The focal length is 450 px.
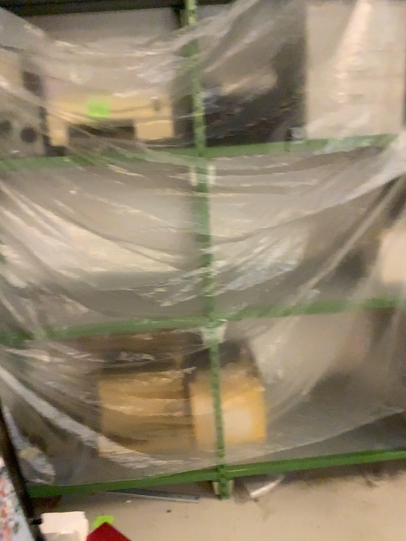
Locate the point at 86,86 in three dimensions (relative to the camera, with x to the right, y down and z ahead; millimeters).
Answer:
(-385, -594, 1498)

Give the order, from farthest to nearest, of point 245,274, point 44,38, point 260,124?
point 245,274
point 260,124
point 44,38

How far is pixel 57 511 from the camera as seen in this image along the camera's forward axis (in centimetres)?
202

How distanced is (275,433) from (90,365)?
2.78 ft

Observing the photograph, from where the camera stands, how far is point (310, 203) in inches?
64.1

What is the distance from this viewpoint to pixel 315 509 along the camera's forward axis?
193 centimetres

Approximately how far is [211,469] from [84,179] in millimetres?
1382

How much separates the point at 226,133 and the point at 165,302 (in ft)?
2.22

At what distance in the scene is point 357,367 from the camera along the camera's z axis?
73.7 inches

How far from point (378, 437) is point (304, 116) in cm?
151

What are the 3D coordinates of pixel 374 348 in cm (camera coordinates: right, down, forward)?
(71, 35, 185)

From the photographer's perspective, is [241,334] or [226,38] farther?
[241,334]

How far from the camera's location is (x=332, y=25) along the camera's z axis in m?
1.60

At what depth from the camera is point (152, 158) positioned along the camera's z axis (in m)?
1.61

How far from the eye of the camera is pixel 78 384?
5.89 ft

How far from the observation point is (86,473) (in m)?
2.07

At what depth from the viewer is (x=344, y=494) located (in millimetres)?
1994

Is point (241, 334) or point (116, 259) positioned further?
point (241, 334)

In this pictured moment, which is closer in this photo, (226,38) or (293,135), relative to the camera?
(226,38)

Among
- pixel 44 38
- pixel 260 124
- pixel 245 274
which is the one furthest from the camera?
pixel 245 274

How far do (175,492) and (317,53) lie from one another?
1957 millimetres

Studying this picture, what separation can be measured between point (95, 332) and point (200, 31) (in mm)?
1160

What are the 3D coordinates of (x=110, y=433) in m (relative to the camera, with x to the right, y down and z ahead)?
(-0.39, 0.72, 1.92)
